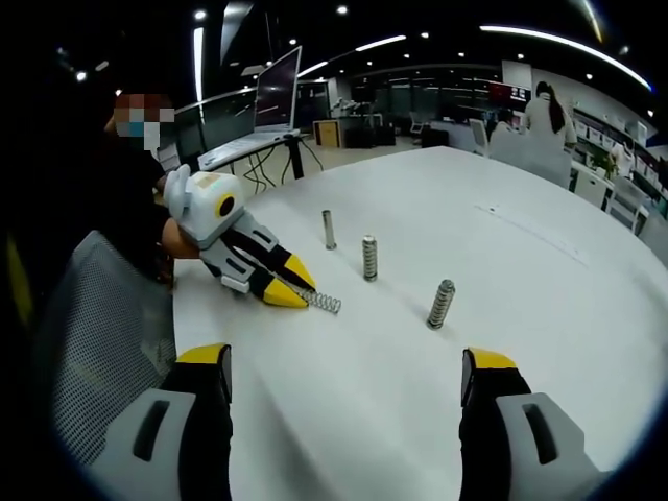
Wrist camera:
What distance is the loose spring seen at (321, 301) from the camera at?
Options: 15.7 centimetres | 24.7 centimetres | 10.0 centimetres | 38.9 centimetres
24.7 centimetres
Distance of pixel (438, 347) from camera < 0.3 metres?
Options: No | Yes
Yes
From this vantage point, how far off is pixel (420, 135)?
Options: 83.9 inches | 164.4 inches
164.4 inches
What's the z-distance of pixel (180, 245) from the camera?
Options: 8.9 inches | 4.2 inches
8.9 inches
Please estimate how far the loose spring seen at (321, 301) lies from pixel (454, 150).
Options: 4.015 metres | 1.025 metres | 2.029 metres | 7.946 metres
1.025 metres
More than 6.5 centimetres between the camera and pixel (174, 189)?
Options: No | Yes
Yes
